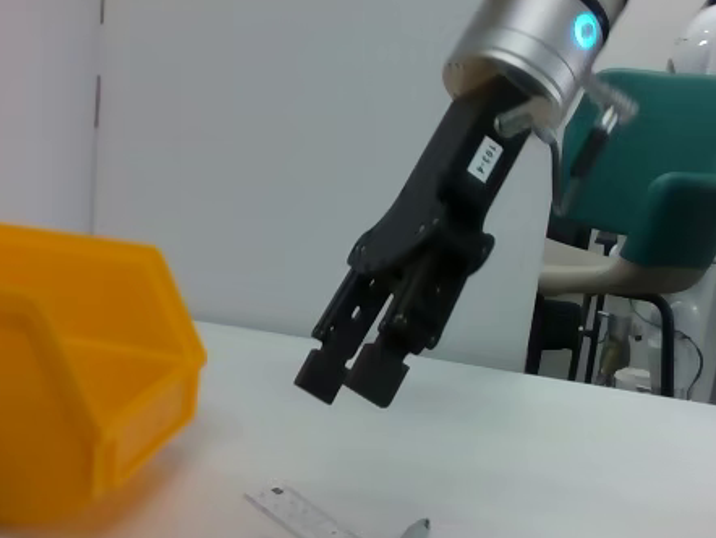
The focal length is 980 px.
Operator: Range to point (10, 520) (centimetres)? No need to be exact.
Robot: 46 cm
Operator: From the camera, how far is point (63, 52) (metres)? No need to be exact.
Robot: 0.81 m
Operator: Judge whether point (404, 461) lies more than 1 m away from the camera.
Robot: No
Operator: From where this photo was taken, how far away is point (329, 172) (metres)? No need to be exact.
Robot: 0.85 m
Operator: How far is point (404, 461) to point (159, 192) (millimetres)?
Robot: 390 mm
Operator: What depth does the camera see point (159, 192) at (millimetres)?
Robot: 879 mm
